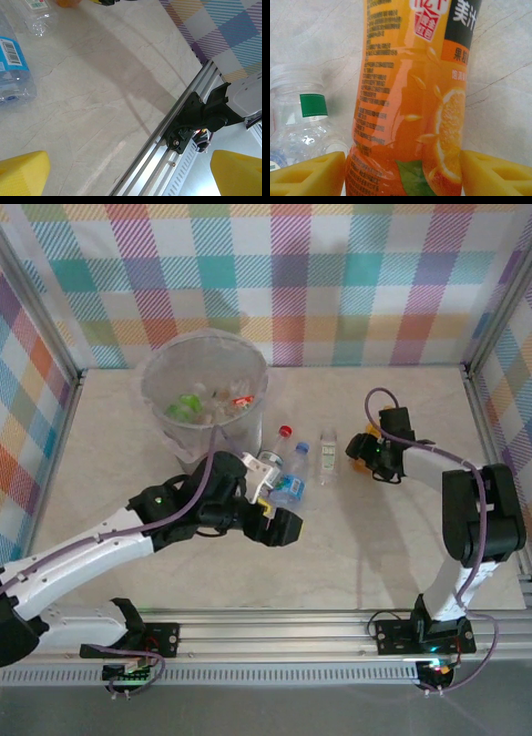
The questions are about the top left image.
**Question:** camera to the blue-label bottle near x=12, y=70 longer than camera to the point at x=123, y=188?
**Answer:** no

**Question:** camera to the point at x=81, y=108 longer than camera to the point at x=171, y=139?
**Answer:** no

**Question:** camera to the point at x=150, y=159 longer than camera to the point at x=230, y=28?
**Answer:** no

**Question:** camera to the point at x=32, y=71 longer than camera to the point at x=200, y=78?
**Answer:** no

